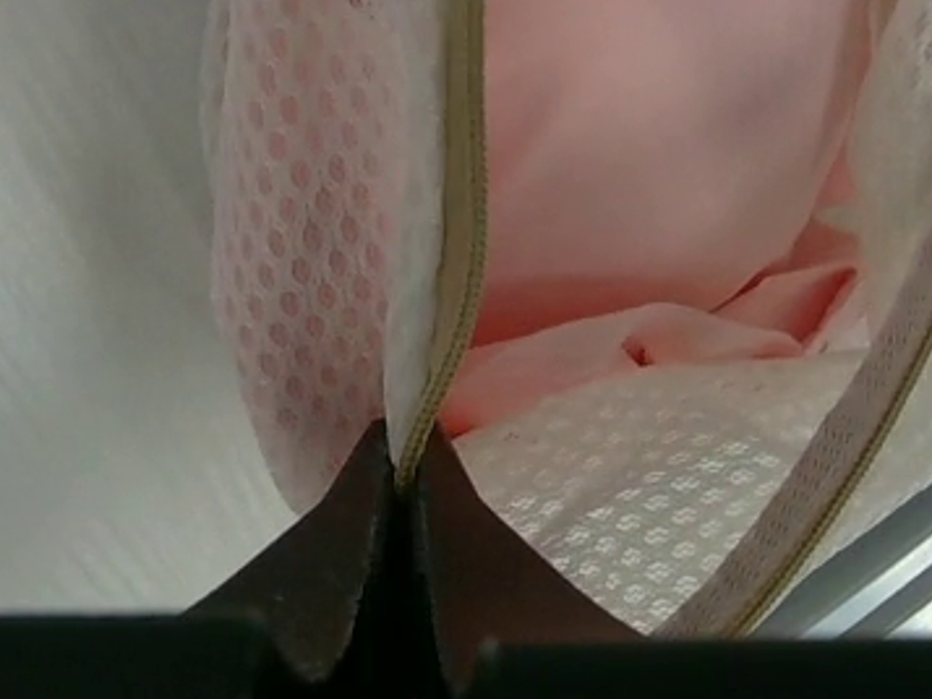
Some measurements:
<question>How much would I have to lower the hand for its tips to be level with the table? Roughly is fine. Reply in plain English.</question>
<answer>To bring its tips level with the table, the hand must descend 6 centimetres.</answer>
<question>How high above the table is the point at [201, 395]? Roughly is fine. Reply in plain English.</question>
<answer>The point at [201, 395] is 0 centimetres above the table.</answer>
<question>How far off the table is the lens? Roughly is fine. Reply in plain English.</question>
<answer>The lens's height over the table is 20 centimetres.</answer>
